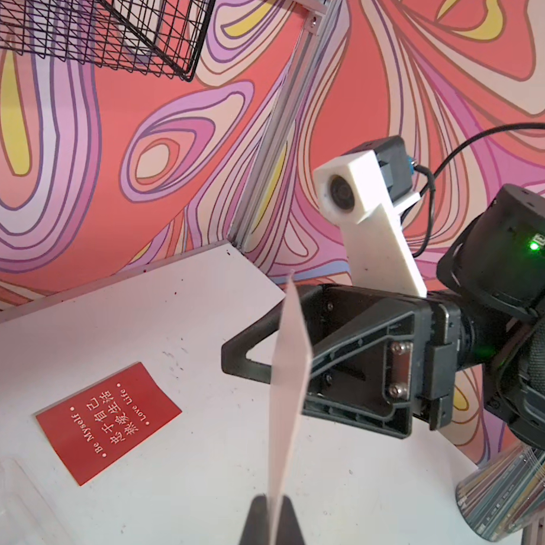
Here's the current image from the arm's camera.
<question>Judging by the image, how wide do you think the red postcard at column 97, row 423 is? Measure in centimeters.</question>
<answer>My estimate is 9.2 cm.</answer>
